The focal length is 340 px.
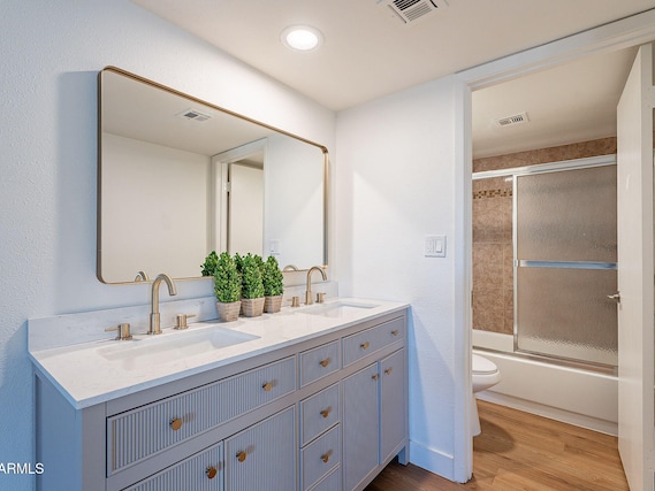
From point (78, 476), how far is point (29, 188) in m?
0.88

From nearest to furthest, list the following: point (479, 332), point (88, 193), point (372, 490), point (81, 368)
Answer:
1. point (81, 368)
2. point (88, 193)
3. point (372, 490)
4. point (479, 332)

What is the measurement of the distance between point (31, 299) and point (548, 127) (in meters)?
3.24

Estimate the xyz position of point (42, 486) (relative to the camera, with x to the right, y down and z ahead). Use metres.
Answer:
(-0.86, 0.73, 1.04)

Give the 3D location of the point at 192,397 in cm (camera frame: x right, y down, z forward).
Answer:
(-38, 43, 96)

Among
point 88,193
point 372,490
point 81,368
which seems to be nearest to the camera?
point 81,368

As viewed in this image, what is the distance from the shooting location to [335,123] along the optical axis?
2.40 metres

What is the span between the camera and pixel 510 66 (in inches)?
66.8

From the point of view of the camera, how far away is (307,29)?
150cm

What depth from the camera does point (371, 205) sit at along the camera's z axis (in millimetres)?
2205

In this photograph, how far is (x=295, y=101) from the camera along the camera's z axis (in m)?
2.07

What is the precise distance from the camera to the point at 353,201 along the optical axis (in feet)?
7.52

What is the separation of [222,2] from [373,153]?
1167mm

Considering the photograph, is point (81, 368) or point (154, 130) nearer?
point (81, 368)

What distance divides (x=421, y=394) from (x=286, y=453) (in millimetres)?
1010

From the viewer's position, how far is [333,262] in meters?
2.36

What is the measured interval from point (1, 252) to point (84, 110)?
55cm

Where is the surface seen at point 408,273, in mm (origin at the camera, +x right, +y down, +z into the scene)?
(482, 165, 2040)

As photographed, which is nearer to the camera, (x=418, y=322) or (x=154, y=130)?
(x=154, y=130)

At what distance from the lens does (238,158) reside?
1753 mm

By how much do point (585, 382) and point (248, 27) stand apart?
118 inches

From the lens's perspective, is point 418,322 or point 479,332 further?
point 479,332

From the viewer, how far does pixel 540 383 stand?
2547 mm
